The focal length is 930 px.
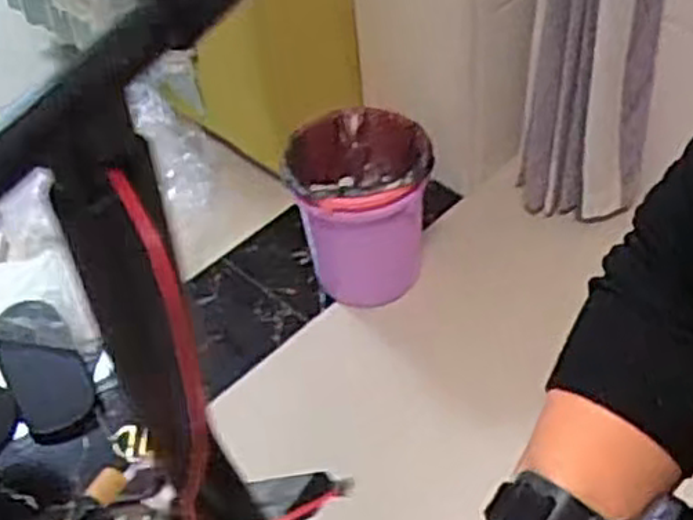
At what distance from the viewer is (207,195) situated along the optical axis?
6.356 ft

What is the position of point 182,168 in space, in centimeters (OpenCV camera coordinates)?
(-33.5, -18.5, 193.0)

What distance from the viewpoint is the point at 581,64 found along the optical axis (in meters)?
1.61

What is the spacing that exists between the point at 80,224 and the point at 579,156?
1398mm

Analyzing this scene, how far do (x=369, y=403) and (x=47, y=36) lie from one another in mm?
1277

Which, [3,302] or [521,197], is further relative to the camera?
[521,197]

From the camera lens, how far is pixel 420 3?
1.60 meters

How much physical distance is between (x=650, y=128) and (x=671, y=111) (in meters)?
0.05

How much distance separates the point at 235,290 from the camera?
5.759ft

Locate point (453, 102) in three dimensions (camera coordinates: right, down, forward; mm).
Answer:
(210, -306, 1829)

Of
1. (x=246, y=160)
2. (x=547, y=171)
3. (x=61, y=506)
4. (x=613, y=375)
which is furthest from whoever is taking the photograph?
(x=246, y=160)

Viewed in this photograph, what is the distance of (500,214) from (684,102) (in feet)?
1.34

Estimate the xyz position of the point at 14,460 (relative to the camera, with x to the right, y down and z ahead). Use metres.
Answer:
(-0.545, 0.330, 1.524)

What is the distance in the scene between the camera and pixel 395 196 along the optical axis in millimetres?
1513

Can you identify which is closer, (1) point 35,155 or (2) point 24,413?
(1) point 35,155

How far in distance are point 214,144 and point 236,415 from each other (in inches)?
25.76

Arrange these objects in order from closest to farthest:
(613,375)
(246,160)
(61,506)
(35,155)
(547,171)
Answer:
1. (35,155)
2. (613,375)
3. (61,506)
4. (547,171)
5. (246,160)

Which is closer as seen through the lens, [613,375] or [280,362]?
[613,375]

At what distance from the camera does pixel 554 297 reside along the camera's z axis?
181.0 centimetres

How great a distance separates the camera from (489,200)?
6.056ft

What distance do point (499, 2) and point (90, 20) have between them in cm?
95.9

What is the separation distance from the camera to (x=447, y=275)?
176.3cm

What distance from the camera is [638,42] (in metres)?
1.55
